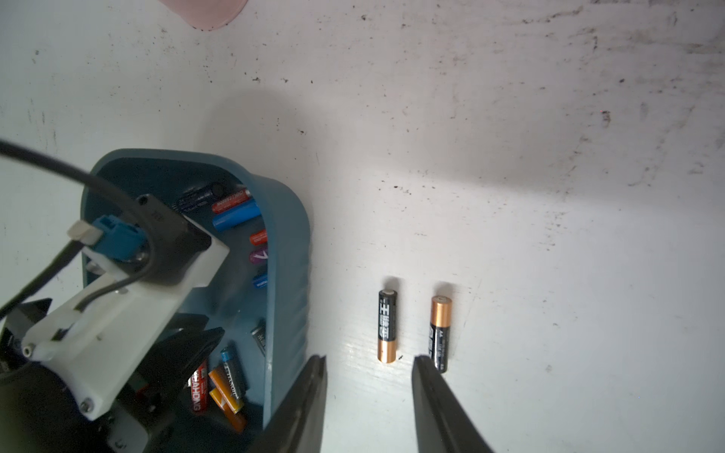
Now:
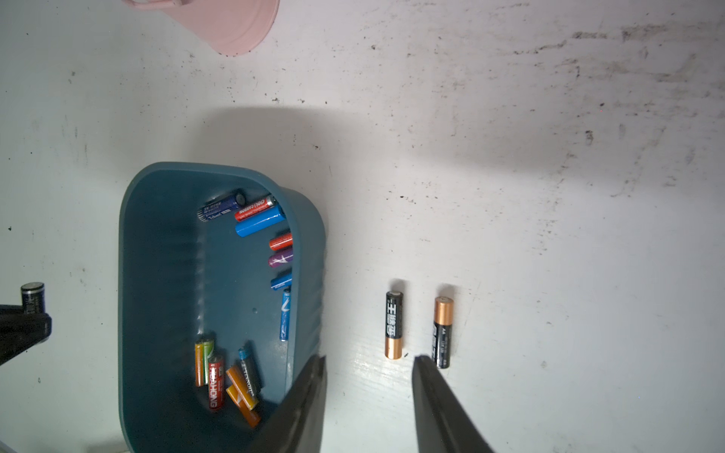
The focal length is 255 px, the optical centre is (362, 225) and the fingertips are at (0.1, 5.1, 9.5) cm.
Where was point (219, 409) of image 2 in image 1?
[204, 412]
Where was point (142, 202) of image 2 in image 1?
[107, 192]
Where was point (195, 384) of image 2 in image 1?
[176, 387]
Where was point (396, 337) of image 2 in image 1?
[389, 339]
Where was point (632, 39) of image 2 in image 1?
[659, 4]
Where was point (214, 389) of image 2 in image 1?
[197, 392]
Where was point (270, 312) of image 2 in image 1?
[254, 311]
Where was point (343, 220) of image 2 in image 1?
[331, 212]
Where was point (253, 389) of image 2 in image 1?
[237, 392]
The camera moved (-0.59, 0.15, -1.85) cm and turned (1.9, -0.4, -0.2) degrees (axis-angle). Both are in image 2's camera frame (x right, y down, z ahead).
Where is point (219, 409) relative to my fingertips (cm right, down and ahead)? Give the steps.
In image 1: (204, 412)
Lens distortion: small
Without the rotation = (204, 412) rotated by (-1.9, 0.4, 0.2) degrees = (202, 424)
Disparity in x = 202 - 219 = -17 px
Pixels from centre = 202 - 362 = -160 px
Depth = (focal length * move right - pixels from centre * move ahead) / disparity = (255 * (-0.59) - (-160) * (-1.85)) / (-17) = (-150.45 - 296) / (-17) = -446.45 / (-17) = 26.3 cm
Right of the camera ~ -14.9 cm
Down from the camera ~ 17.7 cm
Offset = (right, down, depth) - fingertips = (-14.9, 17.7, 26.3) - (0.1, 5.1, 9.5) = (-15.0, 12.6, 16.8) cm
If I closed now, would that point be between the fingertips? no
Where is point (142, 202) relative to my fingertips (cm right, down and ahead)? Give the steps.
In image 1: (107, 192)
Lens distortion: small
Without the rotation = (107, 192) rotated by (-1.9, 0.4, 0.2) degrees = (112, 200)
Disparity in x = 112 - 142 = -30 px
Pixels from centre = 112 - 362 = -250 px
Depth = (focal length * move right - pixels from centre * move ahead) / disparity = (255 * (-0.59) - (-250) * (-1.85)) / (-30) = (-150.45 - 462.5) / (-30) = -612.95 / (-30) = 20.4 cm
Right of the camera ~ -17.7 cm
Down from the camera ~ -1.7 cm
Offset = (right, down, depth) - fingertips = (-17.7, -1.7, 20.4) - (0.1, 5.1, 9.5) = (-17.8, -6.8, 10.9) cm
If I closed now, would that point be between the fingertips? no
